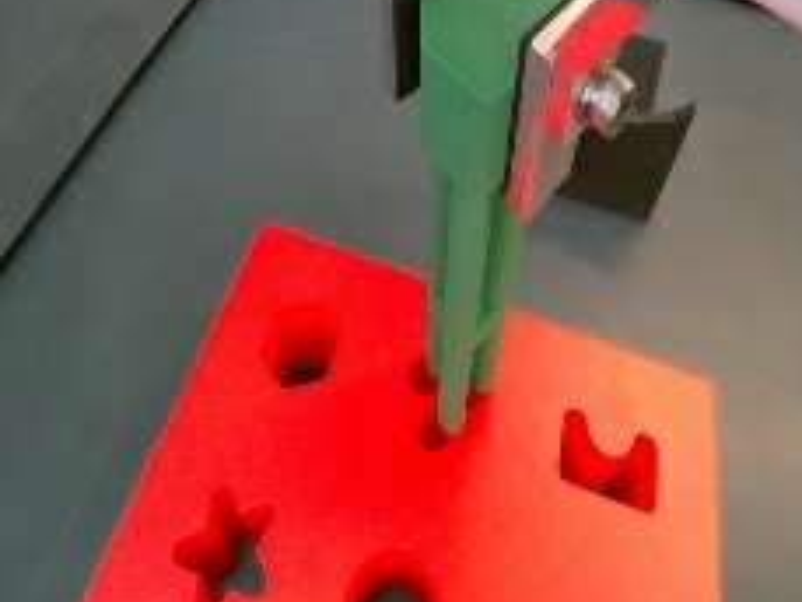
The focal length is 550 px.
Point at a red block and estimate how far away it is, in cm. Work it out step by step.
Location: (572, 526)
Edge pixels: (155, 451), (716, 451)
Span in pixels = 716 − 155 = 561 px
Physical span ≈ 23.7 cm
Distance = focal length × physical span ÷ span in pixels = 550 × 23.7 ÷ 561 = 23.2 cm
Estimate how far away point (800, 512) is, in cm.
27.6
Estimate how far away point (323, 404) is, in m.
0.236
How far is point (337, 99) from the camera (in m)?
0.395
